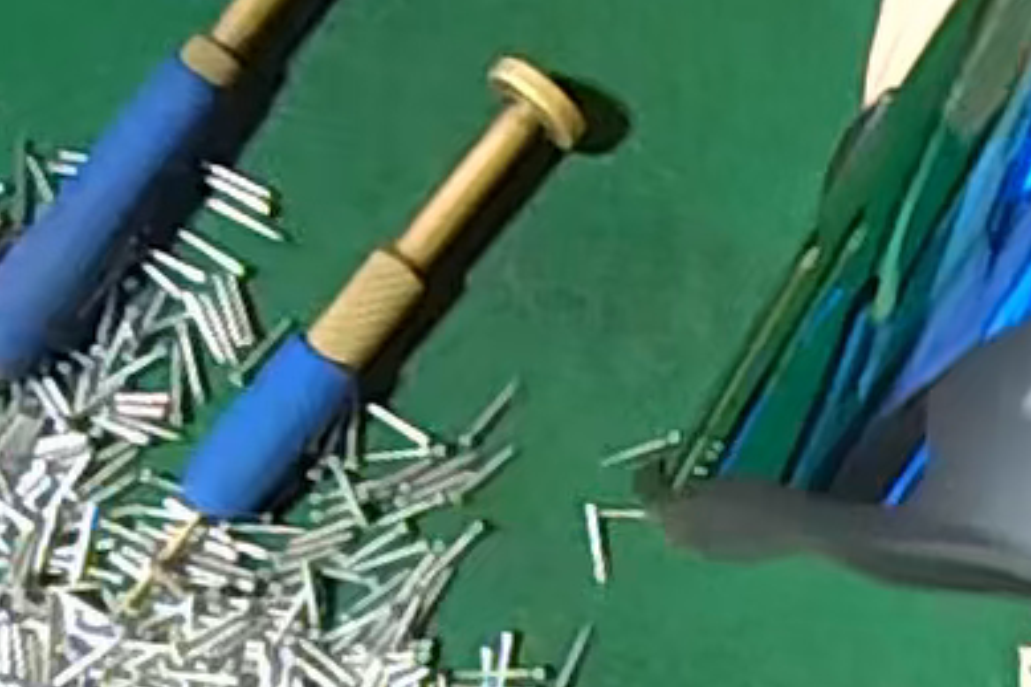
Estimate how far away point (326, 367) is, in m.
0.25
